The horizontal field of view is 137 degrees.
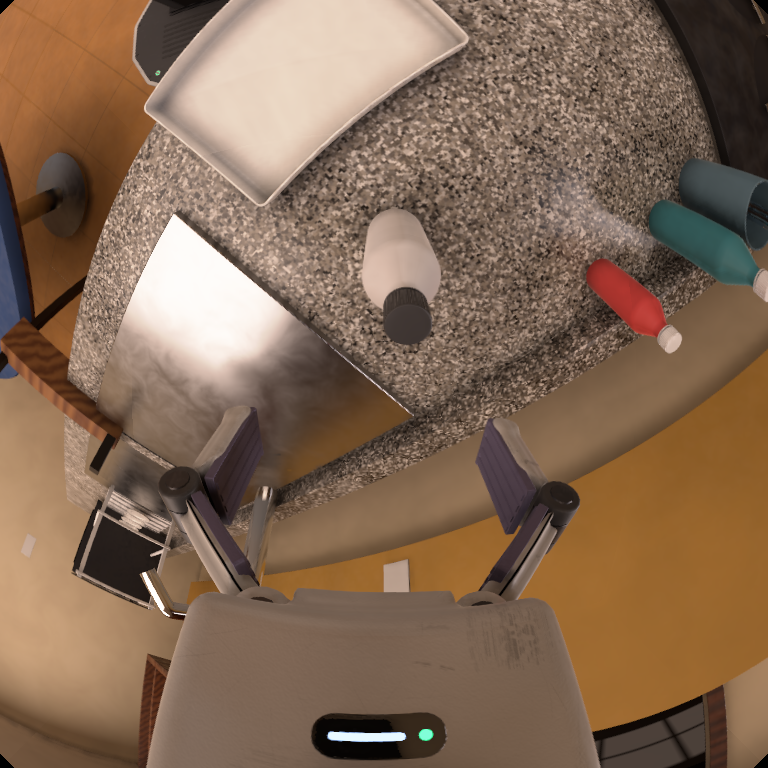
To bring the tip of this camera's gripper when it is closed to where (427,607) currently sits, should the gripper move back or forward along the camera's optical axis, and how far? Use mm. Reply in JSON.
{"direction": "back", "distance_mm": 84}

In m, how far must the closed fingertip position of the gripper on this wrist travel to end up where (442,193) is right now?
0.325

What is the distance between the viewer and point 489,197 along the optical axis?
0.331 m

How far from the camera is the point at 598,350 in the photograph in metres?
0.423

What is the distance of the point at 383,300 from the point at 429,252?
0.189 feet

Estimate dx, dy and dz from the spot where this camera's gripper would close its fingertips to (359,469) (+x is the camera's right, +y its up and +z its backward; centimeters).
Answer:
(-4.3, -14.7, -48.5)

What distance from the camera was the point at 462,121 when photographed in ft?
0.882

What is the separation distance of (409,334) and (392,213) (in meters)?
0.191

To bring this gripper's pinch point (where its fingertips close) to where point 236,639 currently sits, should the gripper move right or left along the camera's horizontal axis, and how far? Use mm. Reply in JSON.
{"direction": "left", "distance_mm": 19}

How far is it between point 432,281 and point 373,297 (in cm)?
4.9

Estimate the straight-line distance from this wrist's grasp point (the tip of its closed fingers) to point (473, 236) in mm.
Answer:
334

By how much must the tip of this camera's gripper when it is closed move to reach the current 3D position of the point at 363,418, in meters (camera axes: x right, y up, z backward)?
(-0.031, -0.039, -0.435)

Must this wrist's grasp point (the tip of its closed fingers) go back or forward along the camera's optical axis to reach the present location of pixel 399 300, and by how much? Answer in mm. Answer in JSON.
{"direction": "forward", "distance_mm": 64}

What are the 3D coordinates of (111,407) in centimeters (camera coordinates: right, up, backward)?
(-63.2, -5.5, -55.6)

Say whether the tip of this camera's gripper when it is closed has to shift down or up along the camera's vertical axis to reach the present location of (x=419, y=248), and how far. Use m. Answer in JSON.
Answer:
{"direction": "up", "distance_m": 0.130}

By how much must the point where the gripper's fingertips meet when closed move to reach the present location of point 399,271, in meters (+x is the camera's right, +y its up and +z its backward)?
(0.017, 0.105, -0.092)

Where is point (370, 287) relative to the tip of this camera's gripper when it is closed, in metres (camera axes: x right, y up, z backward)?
(-0.006, 0.100, -0.115)

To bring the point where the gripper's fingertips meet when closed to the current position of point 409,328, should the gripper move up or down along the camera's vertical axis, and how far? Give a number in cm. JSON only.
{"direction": "up", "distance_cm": 5.8}

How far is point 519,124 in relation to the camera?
0.264 meters

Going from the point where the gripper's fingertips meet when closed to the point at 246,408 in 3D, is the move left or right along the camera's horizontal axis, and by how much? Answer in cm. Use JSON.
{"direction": "left", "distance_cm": 5.0}
